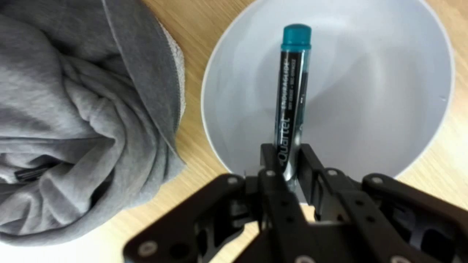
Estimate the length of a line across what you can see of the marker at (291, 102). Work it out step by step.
Physical size ≈ 1.6 cm
Opposite edges: (277, 101), (305, 103)
Size in pixels = √((305 - 277)² + (103 - 101)²) = 28 px
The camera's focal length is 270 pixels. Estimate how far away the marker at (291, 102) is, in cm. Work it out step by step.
Depth = focal length · physical size / size in pixels = 270 · 1.6 / 28 = 15.4 cm
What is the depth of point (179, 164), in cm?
24.2
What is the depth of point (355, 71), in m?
0.23
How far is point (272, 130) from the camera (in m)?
0.25
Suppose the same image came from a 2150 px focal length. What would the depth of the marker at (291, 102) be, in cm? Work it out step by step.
Depth = focal length · physical size / size in pixels = 2150 · 1.6 / 28 = 122.9 cm
